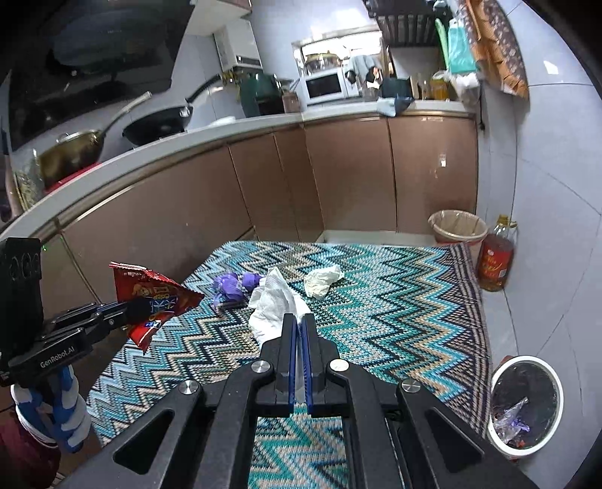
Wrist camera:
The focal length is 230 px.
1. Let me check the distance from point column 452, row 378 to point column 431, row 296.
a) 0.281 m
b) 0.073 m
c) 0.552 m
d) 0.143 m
d
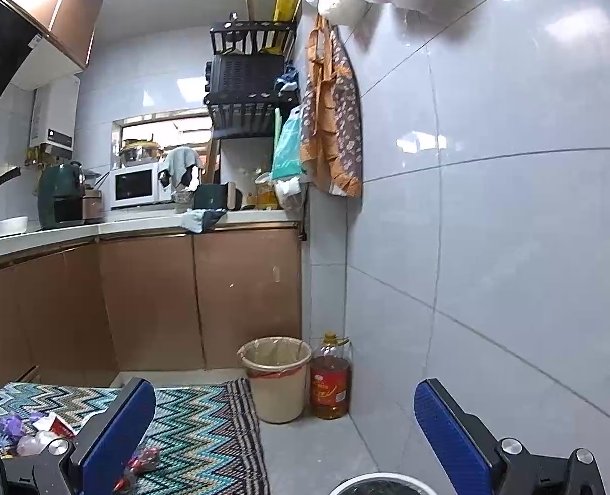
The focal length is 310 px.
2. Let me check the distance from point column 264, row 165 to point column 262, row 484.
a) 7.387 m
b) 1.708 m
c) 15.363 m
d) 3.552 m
b
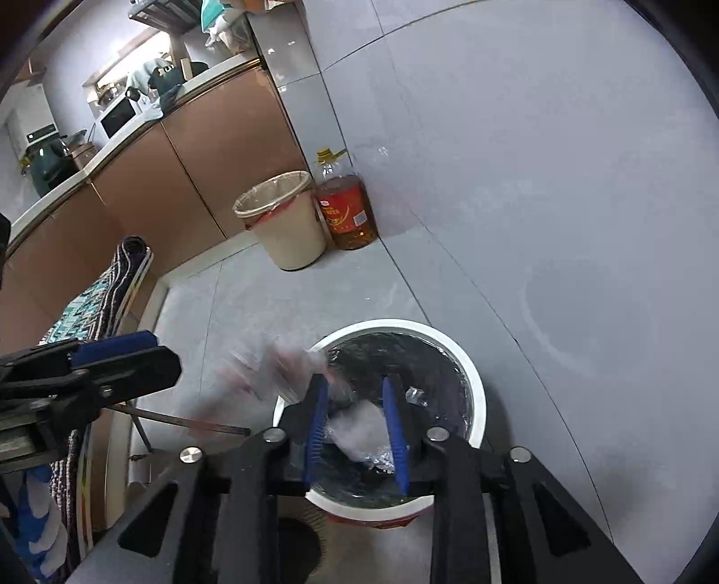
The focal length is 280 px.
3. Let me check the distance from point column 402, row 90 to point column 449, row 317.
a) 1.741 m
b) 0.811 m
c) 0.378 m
c
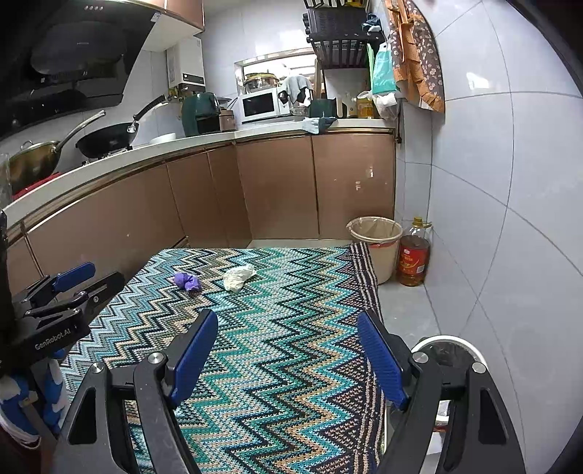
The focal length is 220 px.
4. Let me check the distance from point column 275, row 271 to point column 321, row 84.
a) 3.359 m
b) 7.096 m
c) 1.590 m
c
